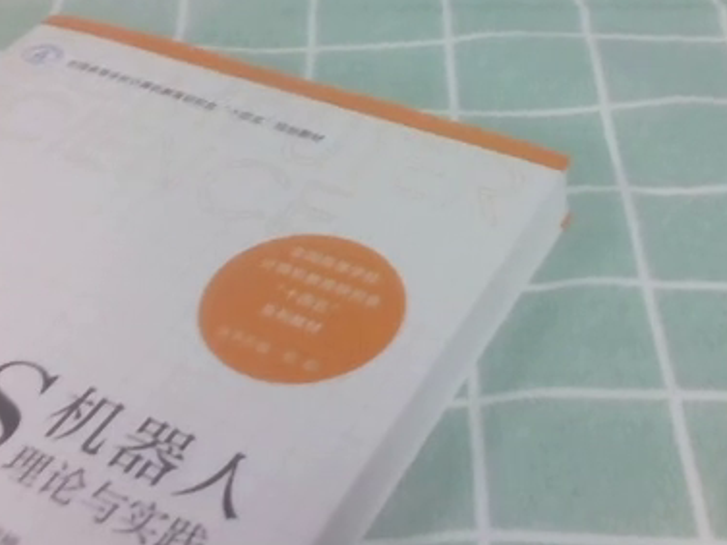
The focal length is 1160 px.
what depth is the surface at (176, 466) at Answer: Looks like 26.0cm.
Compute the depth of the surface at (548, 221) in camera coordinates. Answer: The surface at (548, 221) sits about 32.0cm away.
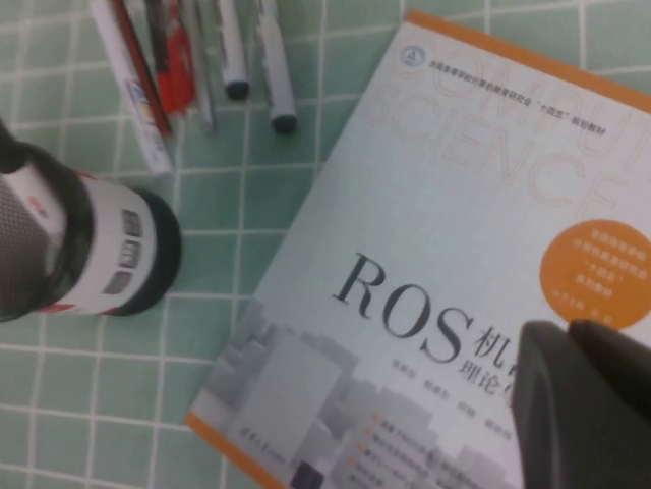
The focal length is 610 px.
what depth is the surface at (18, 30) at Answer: Looks like 46.5cm.
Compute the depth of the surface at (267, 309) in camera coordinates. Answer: The surface at (267, 309) sits about 35.1cm away.
